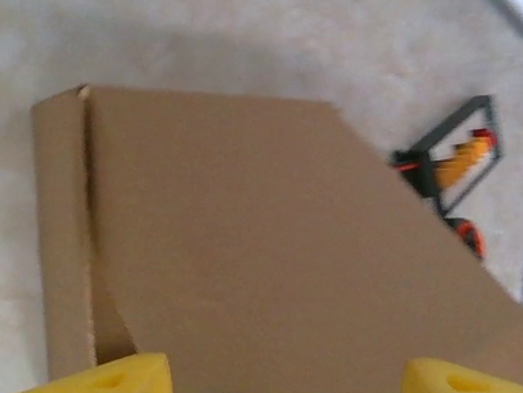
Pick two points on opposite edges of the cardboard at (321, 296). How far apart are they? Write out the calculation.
Actual span ≈ 20.0 cm
Endpoints: (45, 296), (508, 296)
Span in pixels = 508 - 45 = 463 px
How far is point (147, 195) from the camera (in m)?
0.18
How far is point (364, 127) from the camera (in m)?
0.41
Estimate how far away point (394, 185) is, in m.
0.26
